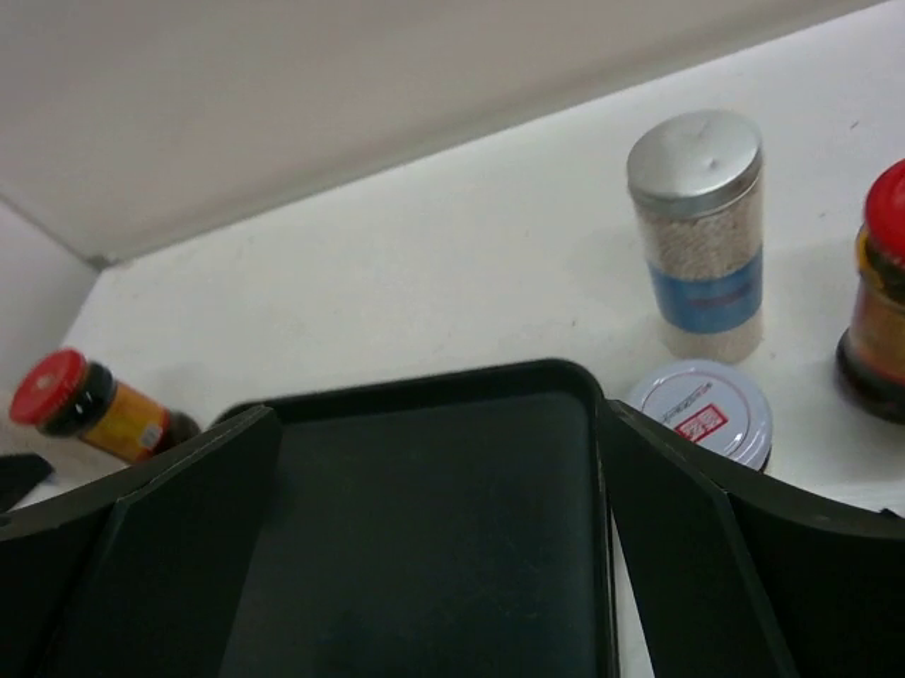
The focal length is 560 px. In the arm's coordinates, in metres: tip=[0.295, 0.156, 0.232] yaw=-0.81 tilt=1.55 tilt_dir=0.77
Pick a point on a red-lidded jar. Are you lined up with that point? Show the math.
Red-lidded jar: at (871, 346)
Where the gripper would land, going straight down: (607, 594)
Offset right in the picture ≈ 0.151 m
Offset up in the picture ≈ 0.082 m
Picture right, in the arm's axes = (cos(yaw), sin(yaw)) = (cos(-0.81), sin(-0.81)) = (0.689, -0.724)
Picture up, in the arm's axes = (-sin(yaw), cos(yaw)) = (0.724, 0.689)
Move = offset right × picture right + offset up × picture up = 0.151 × (0.689, -0.724) + 0.082 × (0.724, 0.689) = (0.163, -0.053) m
New position = tip + move = (0.295, 0.156) + (0.163, -0.053) = (0.458, 0.103) m
Distance to move = √(0.163² + (-0.053)²) = 0.171 m
Lined up (within 0.02 m)? 0.171 ≥ 0.02, so no
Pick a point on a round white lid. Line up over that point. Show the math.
Round white lid: at (702, 399)
Where the gripper would land, going straight down: (607, 594)
Offset right in the picture ≈ 0.070 m
Offset up in the picture ≈ 0.055 m
Picture right, in the arm's axes = (cos(yaw), sin(yaw)) = (cos(-0.81), sin(-0.81)) = (0.689, -0.724)
Picture up, in the arm's axes = (-sin(yaw), cos(yaw)) = (0.724, 0.689)
Move = offset right × picture right + offset up × picture up = 0.070 × (0.689, -0.724) + 0.055 × (0.724, 0.689) = (0.088, -0.013) m
New position = tip + move = (0.295, 0.156) + (0.088, -0.013) = (0.383, 0.143) m
Distance to move = √(0.088² + (-0.013)²) = 0.089 m
Lined up before the move (within 0.02 m)? 0.089 ≥ 0.02, so no
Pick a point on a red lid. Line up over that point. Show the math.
Red lid: at (51, 382)
Where the gripper would land, going straight down: (607, 594)
Offset right in the picture ≈ -0.360 m
Offset up in the picture ≈ 0.163 m
Picture right, in the arm's axes = (cos(yaw), sin(yaw)) = (cos(-0.81), sin(-0.81)) = (0.689, -0.724)
Picture up, in the arm's axes = (-sin(yaw), cos(yaw)) = (0.724, 0.689)
Move = offset right × picture right + offset up × picture up = -0.360 × (0.689, -0.724) + 0.163 × (0.724, 0.689) = (-0.130, 0.373) m
New position = tip + move = (0.295, 0.156) + (-0.130, 0.373) = (0.165, 0.529) m
Distance to move = √((-0.130)² + 0.373²) = 0.395 m
Lined up before the move (within 0.02 m)? 0.395 ≥ 0.02, so no
